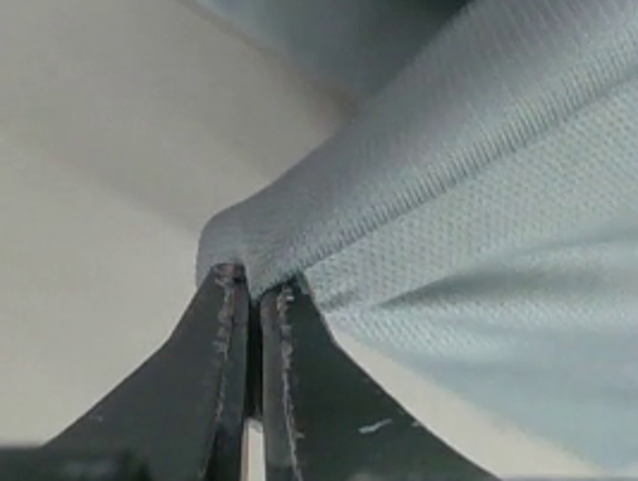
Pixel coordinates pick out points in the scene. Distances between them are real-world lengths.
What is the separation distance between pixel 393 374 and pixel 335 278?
0.369 ft

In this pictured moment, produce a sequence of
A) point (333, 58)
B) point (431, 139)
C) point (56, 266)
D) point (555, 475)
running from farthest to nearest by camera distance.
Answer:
point (56, 266) → point (333, 58) → point (431, 139) → point (555, 475)

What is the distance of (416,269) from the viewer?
16.8 cm

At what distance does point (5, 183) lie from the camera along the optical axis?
247 mm

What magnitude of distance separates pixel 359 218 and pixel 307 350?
44 millimetres

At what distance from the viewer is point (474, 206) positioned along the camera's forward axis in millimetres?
165

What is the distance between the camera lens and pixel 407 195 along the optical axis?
0.493 feet

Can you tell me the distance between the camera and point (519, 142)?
0.525ft

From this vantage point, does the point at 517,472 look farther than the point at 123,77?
No

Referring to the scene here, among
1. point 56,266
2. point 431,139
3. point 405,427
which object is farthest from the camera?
point 56,266

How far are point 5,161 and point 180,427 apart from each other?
0.588ft

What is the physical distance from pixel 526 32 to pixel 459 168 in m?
0.03

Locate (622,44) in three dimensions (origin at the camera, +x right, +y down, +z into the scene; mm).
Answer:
(49, -32, 153)

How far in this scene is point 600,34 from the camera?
0.497ft

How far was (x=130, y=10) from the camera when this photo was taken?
0.745 ft

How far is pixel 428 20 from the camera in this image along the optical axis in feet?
0.74

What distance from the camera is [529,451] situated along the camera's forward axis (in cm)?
27.2

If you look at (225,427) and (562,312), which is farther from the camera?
(562,312)

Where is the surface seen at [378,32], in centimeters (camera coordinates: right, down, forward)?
(1.4, -5.1, 22.7)

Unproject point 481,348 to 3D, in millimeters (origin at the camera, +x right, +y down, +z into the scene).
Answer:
(41, 27, 242)

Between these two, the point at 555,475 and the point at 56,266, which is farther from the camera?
the point at 56,266

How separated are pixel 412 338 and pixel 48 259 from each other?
10.2cm

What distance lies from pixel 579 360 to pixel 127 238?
0.403 feet
